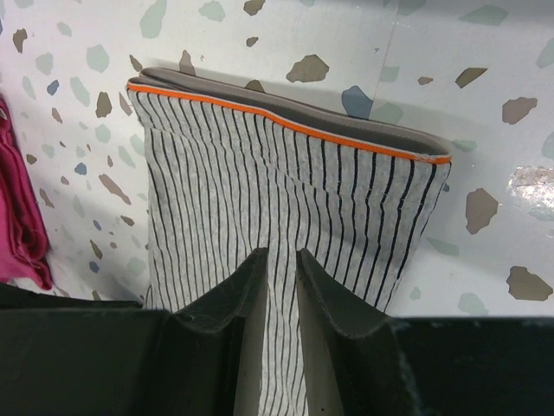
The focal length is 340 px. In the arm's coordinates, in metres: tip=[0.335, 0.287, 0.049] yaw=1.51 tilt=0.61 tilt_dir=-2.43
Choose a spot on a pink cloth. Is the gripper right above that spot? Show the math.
Pink cloth: at (23, 240)
Spot straight below the gripper: (308, 223)
Offset right in the image ≈ -0.284 m
Offset up in the image ≈ -0.080 m
Image right, in the arm's axes = (cos(yaw), sin(yaw)) = (cos(1.51), sin(1.51)) = (0.061, 0.998)
Image up, in the arm's axes = (-sin(yaw), cos(yaw)) = (-0.998, 0.061)
Move = offset right × image right + offset up × image up = -0.284 × (0.061, 0.998) + (-0.080) × (-0.998, 0.061) = (0.063, -0.288) m
Goal = tip + move = (0.335, 0.287) + (0.063, -0.288) = (0.398, -0.001) m
Length of the move = √(0.063² + (-0.288)²) = 0.295 m
Lined up (within 0.02 m)? 0.295 ≥ 0.02, so no
